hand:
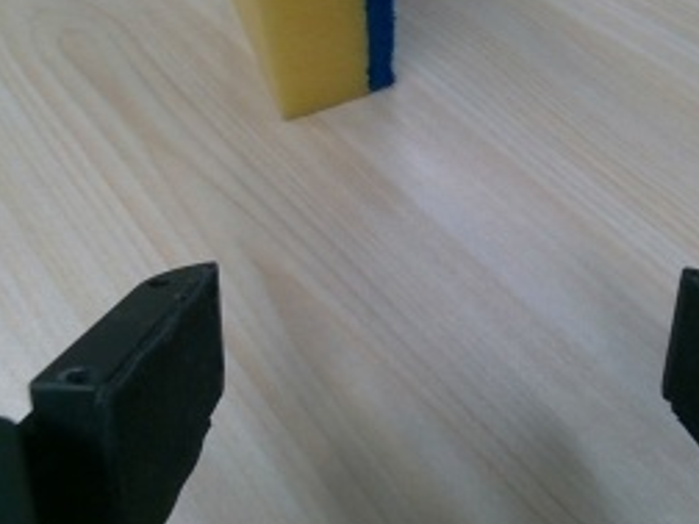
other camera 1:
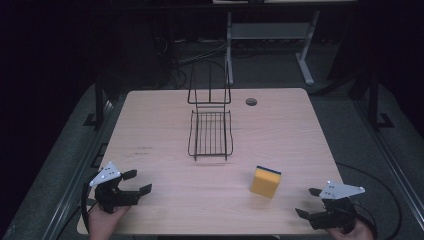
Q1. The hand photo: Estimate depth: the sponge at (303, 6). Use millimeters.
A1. roughly 137 millimetres

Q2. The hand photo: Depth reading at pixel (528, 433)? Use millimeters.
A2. roughly 124 millimetres

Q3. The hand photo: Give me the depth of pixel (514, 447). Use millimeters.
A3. roughly 123 millimetres

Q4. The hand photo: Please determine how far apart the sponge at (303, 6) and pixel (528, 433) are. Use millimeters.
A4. roughly 106 millimetres

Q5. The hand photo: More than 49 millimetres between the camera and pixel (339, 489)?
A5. yes

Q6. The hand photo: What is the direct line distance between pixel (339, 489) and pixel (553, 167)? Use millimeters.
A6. roughly 94 millimetres

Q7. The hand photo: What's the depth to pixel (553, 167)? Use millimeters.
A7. roughly 152 millimetres

